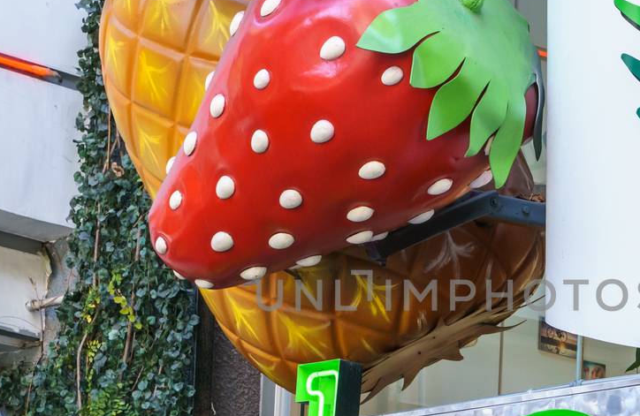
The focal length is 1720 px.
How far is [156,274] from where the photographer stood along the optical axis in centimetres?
755

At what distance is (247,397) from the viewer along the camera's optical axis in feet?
23.8

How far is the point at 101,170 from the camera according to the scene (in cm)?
800

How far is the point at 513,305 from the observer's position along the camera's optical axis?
5.25 meters

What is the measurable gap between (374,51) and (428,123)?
0.73 ft

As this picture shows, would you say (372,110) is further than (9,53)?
No

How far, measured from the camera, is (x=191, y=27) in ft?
17.0

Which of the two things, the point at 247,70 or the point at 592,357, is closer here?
the point at 247,70

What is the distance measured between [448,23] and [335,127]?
39 cm

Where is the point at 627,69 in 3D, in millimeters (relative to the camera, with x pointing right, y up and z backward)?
(756, 343, -4205)

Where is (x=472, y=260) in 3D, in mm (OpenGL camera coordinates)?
(454, -158, -5103)

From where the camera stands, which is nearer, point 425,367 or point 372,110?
point 372,110

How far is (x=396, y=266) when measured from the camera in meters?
5.03

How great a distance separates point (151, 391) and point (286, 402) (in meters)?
0.64

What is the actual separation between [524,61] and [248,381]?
306 cm

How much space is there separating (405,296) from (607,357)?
93 centimetres

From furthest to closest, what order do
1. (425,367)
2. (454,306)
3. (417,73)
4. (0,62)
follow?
(0,62), (425,367), (454,306), (417,73)

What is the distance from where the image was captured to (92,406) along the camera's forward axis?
7593 mm

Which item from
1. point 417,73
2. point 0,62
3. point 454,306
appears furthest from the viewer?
point 0,62

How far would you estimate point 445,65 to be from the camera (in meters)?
4.28

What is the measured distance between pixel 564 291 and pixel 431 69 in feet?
2.16

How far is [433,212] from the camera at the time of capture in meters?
4.74

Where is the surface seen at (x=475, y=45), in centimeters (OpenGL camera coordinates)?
(40, 42, -439)
